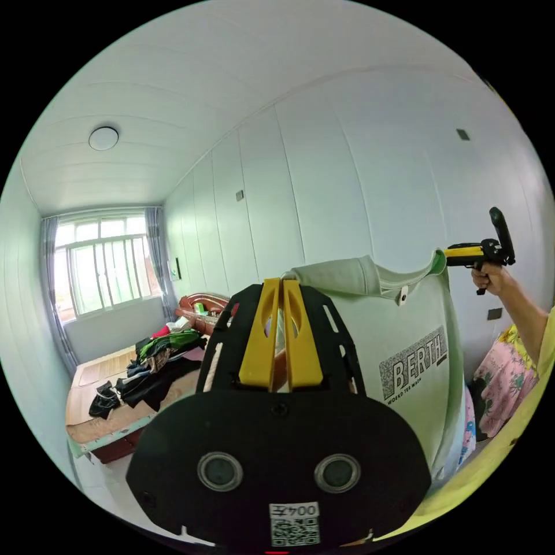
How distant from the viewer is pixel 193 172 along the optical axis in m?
3.122

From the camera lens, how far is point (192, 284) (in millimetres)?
4162

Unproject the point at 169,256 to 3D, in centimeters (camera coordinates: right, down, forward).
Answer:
(-380.2, -87.0, 478.7)

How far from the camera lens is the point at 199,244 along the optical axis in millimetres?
3483

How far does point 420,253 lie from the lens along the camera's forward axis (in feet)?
4.258

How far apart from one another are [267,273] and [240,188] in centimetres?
151.2

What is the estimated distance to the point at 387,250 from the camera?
4.912 ft

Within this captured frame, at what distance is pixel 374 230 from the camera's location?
152.2 cm

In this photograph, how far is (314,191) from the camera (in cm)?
176.8

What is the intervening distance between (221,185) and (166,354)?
10.134 ft

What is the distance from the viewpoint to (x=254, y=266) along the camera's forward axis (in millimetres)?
2639

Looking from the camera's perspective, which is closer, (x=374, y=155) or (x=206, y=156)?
(x=374, y=155)

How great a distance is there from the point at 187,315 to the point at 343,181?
4.742 meters

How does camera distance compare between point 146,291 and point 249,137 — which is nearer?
point 249,137

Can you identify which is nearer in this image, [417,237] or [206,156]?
[417,237]

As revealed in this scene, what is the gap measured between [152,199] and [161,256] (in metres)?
2.036

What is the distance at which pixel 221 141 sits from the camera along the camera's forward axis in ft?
7.875

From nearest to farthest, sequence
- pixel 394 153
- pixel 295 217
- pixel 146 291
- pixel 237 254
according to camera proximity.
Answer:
pixel 394 153, pixel 295 217, pixel 237 254, pixel 146 291

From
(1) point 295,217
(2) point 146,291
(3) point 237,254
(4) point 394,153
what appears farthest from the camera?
(2) point 146,291

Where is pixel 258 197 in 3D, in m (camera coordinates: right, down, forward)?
(-0.337, -1.268, 2.255)

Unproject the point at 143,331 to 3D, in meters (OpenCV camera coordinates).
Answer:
(-4.597, 1.657, 4.167)

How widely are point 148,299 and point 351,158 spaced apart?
21.150 ft

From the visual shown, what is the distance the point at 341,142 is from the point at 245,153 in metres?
1.569
